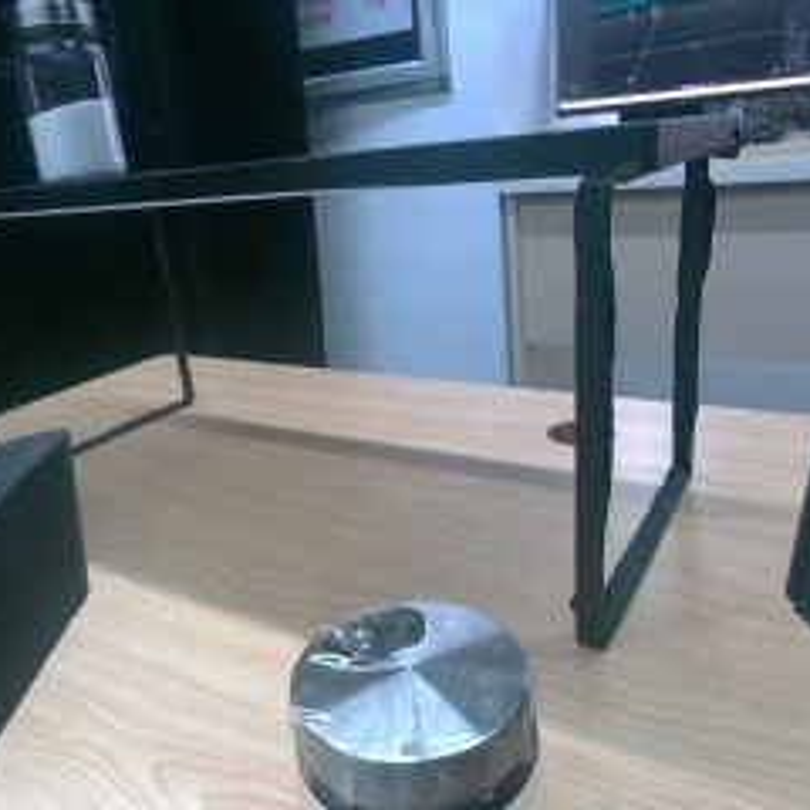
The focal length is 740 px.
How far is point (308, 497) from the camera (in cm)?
60.2
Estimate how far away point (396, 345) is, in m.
2.281
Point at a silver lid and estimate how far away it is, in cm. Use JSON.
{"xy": [413, 680], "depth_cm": 14.9}
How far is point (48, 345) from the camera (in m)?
1.402
